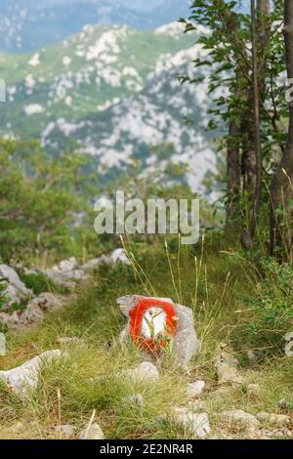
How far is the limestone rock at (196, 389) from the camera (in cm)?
455.5
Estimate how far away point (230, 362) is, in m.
4.910
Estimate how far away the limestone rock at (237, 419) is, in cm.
394.1
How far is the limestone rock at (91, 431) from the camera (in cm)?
378.5
